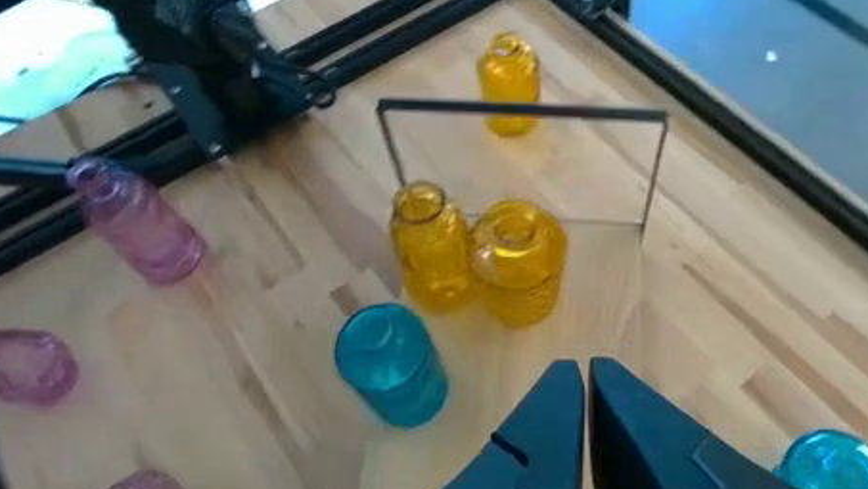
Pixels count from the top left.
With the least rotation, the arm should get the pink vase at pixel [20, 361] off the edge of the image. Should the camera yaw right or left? right
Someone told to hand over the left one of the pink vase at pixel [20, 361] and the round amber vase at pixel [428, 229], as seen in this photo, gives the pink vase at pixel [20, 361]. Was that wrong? no
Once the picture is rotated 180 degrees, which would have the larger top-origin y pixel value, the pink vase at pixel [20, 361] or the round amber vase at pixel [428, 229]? the round amber vase
